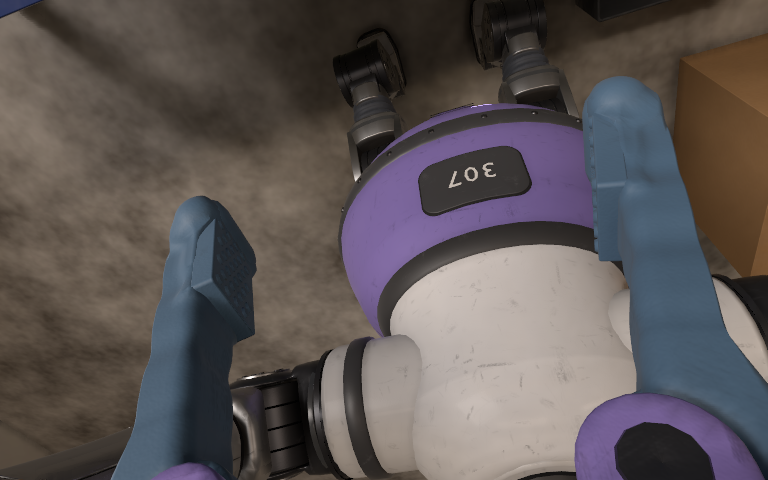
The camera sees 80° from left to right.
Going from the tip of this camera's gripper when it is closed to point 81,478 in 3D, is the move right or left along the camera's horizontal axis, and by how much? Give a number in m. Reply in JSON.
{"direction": "left", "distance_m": 0.181}

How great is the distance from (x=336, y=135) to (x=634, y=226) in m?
1.525

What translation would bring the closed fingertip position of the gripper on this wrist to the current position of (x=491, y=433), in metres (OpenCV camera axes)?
(0.075, 0.161, 0.208)

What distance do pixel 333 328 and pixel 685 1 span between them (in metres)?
1.771

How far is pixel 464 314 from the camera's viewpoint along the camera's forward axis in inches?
15.88

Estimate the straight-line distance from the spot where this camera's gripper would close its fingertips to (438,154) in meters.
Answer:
0.420

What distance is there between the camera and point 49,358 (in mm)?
2345

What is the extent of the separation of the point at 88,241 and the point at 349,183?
1098mm

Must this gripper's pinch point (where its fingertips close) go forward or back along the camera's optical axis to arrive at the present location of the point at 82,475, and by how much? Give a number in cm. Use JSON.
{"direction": "forward", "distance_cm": 13.6}

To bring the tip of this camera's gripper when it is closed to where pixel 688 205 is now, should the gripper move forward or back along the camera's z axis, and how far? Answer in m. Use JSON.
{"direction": "back", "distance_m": 0.054}

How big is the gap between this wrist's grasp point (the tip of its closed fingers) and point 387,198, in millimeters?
414

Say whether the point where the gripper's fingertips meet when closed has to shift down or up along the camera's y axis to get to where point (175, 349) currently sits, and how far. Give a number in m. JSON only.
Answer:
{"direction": "down", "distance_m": 0.039}

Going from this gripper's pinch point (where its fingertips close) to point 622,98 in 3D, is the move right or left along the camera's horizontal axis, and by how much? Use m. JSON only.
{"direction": "right", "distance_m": 0.050}

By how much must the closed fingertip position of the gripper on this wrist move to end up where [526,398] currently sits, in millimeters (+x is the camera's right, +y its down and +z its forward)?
(101, 134, 206)

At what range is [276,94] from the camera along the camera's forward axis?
1465mm

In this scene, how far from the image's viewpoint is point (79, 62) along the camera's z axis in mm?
1407

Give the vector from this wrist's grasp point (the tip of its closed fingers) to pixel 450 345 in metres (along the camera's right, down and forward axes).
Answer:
(0.052, 0.106, 0.256)

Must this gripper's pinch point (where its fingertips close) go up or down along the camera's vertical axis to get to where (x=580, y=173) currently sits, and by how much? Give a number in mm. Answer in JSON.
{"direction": "up", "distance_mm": 54}

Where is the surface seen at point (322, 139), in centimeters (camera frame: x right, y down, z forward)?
(-20.8, -34.0, 156.3)

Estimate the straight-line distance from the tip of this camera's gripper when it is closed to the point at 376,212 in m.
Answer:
0.418
